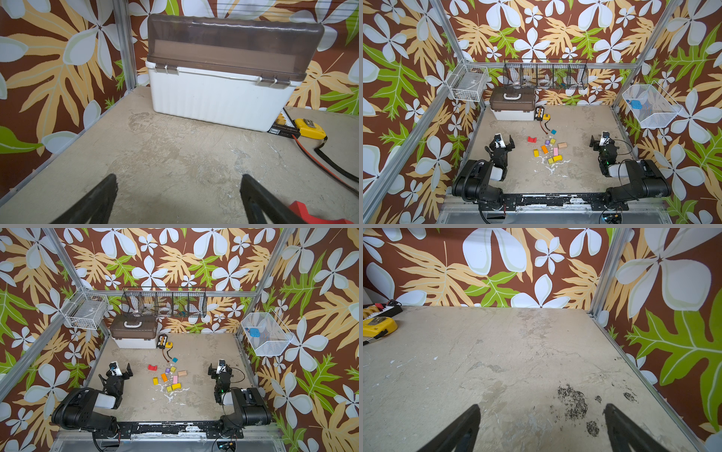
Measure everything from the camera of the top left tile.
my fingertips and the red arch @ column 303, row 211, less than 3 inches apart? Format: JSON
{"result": false}

